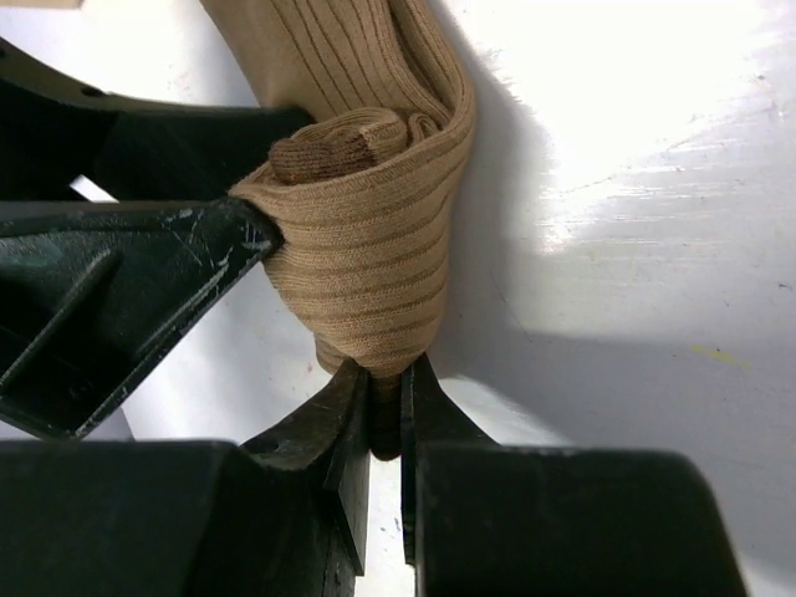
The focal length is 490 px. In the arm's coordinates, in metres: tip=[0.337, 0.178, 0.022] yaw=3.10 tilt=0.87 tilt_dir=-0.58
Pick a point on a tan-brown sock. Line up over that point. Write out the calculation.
Tan-brown sock: pixel (371, 67)
Spot straight below the gripper: (422, 339)
Gap right in the image ≈ -0.008 m
Gap up in the image ≈ 0.080 m
Image right, in the arm's axes = (cos(yaw), sin(yaw)) = (cos(3.10), sin(3.10)) = (-0.999, 0.042)
Image up, in the arm's axes = (-sin(yaw), cos(yaw)) = (-0.042, -0.999)
Move = gap right * image right + gap up * image up = -0.008 * (-0.999, 0.042) + 0.080 * (-0.042, -0.999) = (0.005, -0.080) m
New position = tip + move = (0.337, 0.178) + (0.005, -0.080) = (0.342, 0.098) m
Distance to move = sqrt(0.005^2 + (-0.080)^2) = 0.080 m
Lined up already (within 0.02 m)? 0.080 >= 0.02, so no
